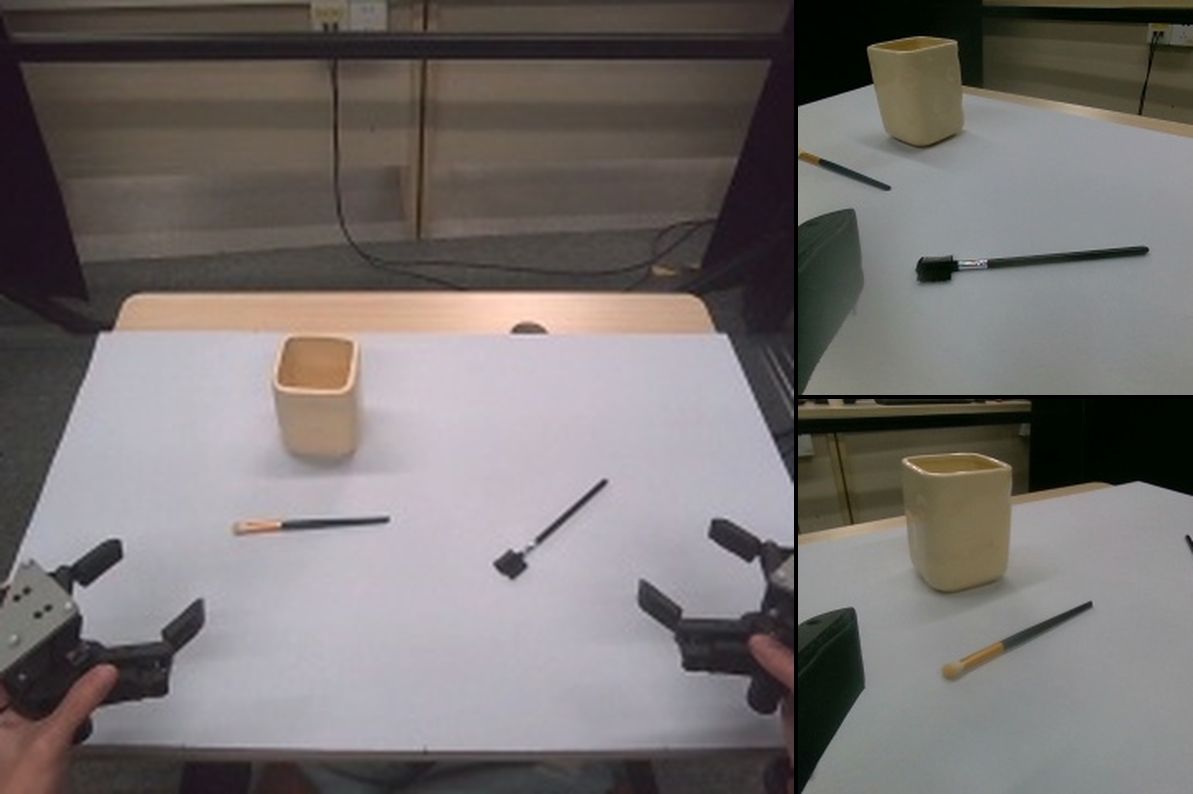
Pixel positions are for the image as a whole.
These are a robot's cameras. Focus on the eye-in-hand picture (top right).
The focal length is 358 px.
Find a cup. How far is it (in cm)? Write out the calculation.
Position in the image: (917, 89)
Edge pixels: (877, 99), (961, 84)
Size in the image = √((961 - 877)² + (99 - 84)²) = 85 px
True size ≈ 10.0 cm
Depth = focal length · true size / size in the image = 358 · 10.0 / 85 = 42.1 cm
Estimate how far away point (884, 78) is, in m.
0.393
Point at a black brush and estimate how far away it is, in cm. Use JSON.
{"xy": [1032, 262], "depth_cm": 24.8}
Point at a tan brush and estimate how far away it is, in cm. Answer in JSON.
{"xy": [841, 170], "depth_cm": 37.8}
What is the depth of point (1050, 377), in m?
0.178
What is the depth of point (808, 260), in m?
0.069
